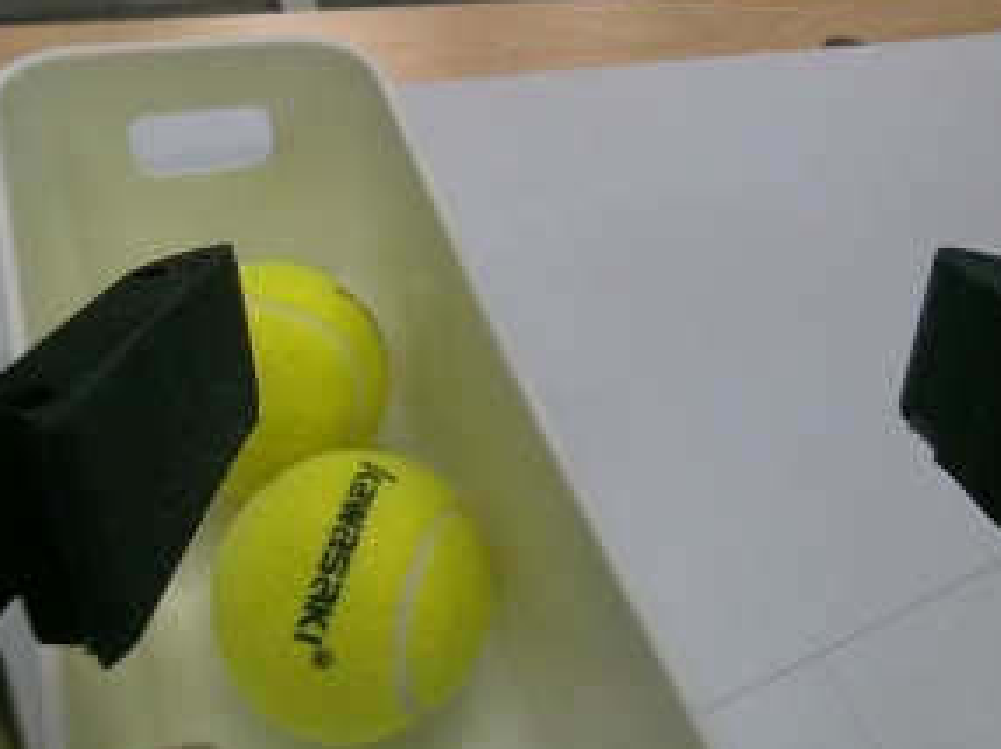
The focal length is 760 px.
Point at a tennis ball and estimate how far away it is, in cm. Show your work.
Position in the image: (355, 596)
Endpoints: (233, 675), (466, 519)
Span in the image = √((466 − 233)² + (675 − 519)²) = 280 px
Actual span ≈ 6.1 cm
Depth = focal length × actual span ÷ span in the image = 760 × 6.1 ÷ 280 = 16.6 cm
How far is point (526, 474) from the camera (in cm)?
16.7
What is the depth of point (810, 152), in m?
0.406
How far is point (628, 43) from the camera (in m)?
0.476
